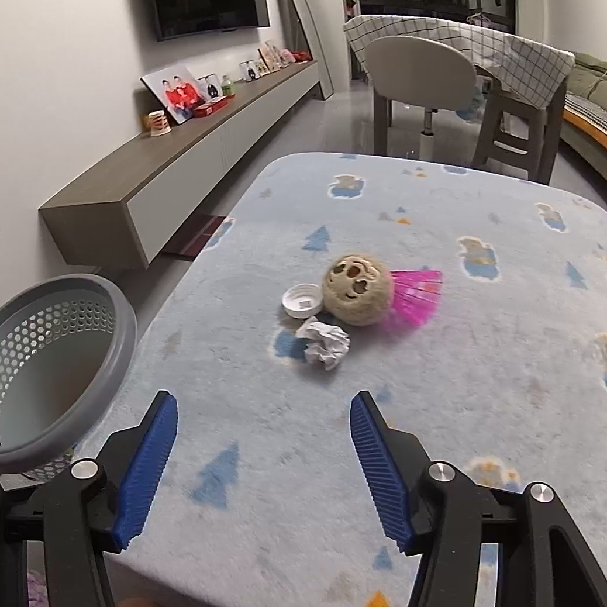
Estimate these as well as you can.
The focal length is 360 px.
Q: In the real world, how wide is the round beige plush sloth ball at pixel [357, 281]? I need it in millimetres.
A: 65 mm
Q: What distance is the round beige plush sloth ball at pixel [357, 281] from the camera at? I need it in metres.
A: 0.307 m
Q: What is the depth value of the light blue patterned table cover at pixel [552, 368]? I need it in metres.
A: 0.258 m
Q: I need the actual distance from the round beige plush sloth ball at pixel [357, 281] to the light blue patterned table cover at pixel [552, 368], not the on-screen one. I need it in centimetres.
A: 21.4 cm
